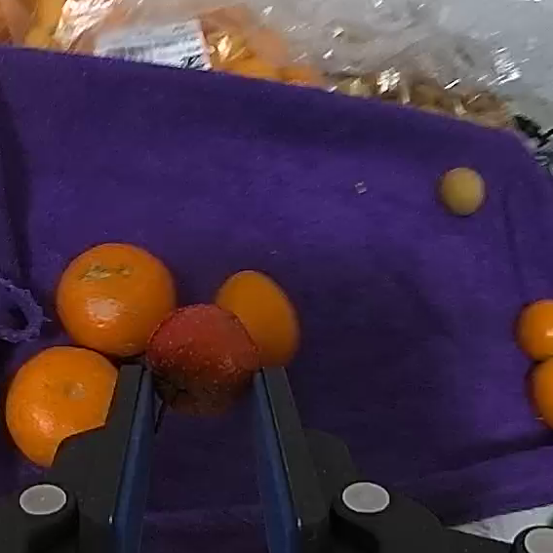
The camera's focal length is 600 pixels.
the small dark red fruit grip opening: 2 centimeters.
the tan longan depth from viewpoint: 32 centimeters.
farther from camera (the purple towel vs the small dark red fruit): The purple towel.
